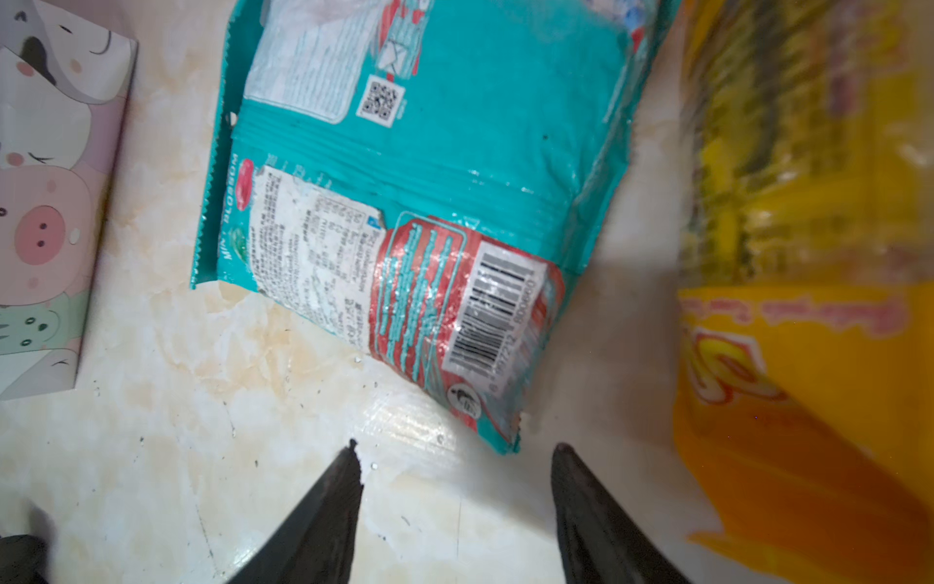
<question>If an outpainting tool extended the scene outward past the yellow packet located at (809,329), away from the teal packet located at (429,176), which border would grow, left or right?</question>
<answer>right</answer>
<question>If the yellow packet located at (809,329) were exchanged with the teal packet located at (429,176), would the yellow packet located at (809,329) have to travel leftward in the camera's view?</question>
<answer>yes</answer>
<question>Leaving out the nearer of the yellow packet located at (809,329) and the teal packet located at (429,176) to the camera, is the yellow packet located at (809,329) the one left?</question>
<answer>no</answer>
